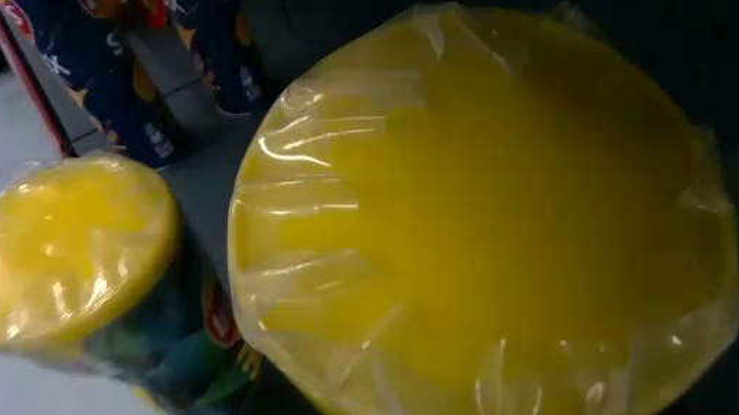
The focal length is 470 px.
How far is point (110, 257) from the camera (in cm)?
12.2
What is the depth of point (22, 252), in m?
0.129
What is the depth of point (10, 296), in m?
0.123
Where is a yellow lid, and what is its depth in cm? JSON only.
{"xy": [65, 251], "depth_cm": 12.7}
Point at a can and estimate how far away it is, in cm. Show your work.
Pixel: (78, 39)
Endpoints: (67, 89), (126, 43)
Span in the image = √((126 - 67)² + (89 - 43)²) = 75 px
Actual span ≈ 6.0 cm
Distance = focal length · actual span / span in the image = 470 · 6.0 / 75 = 37.6 cm
